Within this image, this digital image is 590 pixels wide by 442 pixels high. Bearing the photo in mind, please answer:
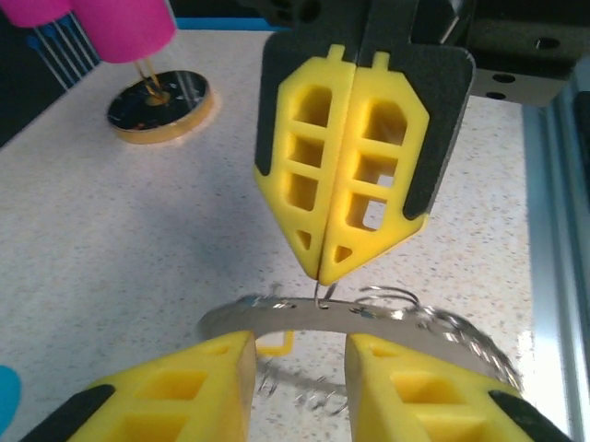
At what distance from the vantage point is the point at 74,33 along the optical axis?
2.002 feet

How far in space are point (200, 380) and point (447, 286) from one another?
0.931 feet

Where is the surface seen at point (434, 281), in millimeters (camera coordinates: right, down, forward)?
(123, 54, 315)

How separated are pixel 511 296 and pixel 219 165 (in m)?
0.338

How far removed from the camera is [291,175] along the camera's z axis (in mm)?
103

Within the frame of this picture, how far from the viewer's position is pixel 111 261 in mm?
376

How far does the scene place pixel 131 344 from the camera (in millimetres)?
316

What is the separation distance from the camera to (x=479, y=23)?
0.094 meters

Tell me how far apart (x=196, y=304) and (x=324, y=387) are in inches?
5.42

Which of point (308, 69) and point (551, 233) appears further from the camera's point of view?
point (551, 233)

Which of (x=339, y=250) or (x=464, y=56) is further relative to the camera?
(x=339, y=250)

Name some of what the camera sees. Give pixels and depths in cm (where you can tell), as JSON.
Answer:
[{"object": "tabletop", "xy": [111, 239], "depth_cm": 39.4}, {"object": "keyring", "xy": [267, 315]}]

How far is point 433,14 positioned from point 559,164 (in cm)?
39.7

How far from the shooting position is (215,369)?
7.1 cm

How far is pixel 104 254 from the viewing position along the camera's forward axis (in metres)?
0.383

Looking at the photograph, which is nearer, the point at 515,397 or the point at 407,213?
the point at 515,397

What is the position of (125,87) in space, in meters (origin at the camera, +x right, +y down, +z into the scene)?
(-0.284, -0.223, 0.597)

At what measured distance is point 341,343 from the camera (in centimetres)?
29.3
